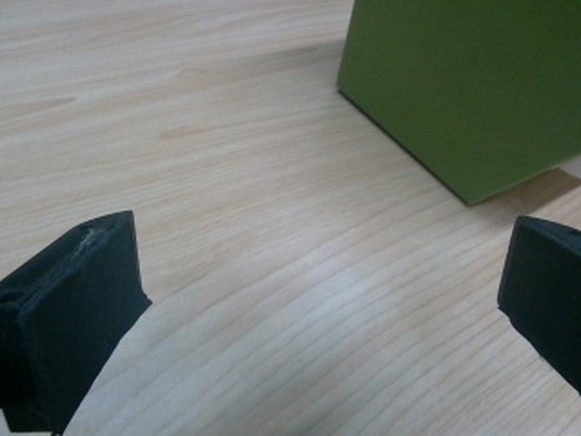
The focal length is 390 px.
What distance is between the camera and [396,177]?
0.214 m

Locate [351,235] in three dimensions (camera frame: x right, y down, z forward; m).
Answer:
(0.028, 0.008, 0.184)

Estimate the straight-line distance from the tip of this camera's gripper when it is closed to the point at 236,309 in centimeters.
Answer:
5.7

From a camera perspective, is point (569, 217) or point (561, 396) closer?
point (561, 396)

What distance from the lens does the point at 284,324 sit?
0.150 m

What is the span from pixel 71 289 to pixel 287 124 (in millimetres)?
183

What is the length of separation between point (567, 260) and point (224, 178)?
0.506 feet

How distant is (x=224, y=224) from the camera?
0.178m

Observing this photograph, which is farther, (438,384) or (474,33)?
(474,33)

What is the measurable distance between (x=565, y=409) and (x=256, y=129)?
0.188 m

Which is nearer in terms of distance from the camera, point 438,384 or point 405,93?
point 438,384

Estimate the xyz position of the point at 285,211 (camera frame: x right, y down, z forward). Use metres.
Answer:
(-0.002, -0.003, 0.188)

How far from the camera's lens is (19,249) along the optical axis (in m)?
0.156

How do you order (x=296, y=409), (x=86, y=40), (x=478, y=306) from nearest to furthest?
1. (x=296, y=409)
2. (x=478, y=306)
3. (x=86, y=40)

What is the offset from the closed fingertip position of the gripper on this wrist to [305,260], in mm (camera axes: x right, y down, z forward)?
(-1, 12, 58)

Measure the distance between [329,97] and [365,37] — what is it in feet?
0.150

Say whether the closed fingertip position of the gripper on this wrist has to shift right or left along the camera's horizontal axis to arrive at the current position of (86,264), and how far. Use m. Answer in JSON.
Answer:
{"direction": "left", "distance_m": 0.045}

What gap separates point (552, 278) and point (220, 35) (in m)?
0.289

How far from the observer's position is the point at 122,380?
130mm

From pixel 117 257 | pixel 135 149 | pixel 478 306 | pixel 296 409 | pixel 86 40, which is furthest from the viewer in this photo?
pixel 86 40

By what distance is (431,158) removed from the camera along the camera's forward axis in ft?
0.702

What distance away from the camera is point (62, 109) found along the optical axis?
0.218 metres

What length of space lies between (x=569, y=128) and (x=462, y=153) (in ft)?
0.161

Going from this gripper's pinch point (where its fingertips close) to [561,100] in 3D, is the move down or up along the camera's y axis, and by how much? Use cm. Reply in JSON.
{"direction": "up", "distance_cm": 5.2}

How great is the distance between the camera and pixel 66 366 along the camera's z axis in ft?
0.214

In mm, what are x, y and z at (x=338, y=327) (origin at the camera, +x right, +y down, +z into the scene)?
(19, 42, 152)

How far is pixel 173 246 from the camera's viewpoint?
0.167 meters
